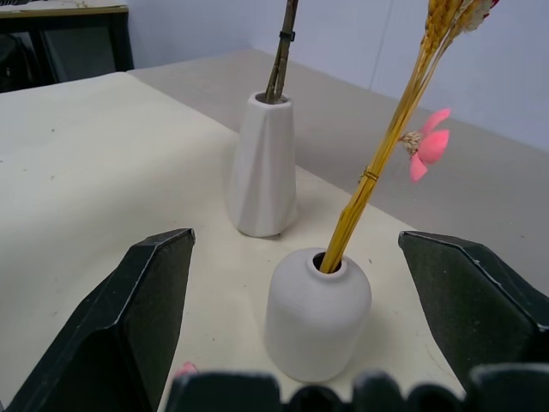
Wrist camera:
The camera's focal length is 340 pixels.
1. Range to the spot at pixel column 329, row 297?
approx. 210mm
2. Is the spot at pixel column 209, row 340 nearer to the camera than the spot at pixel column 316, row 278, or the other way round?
the spot at pixel column 316, row 278
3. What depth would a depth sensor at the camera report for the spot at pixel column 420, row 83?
approx. 185mm
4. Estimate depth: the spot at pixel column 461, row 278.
approx. 74mm
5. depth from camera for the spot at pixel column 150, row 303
approx. 69mm
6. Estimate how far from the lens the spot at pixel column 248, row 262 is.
approx. 340mm
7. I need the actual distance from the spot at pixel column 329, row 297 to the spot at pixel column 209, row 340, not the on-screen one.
approx. 115mm
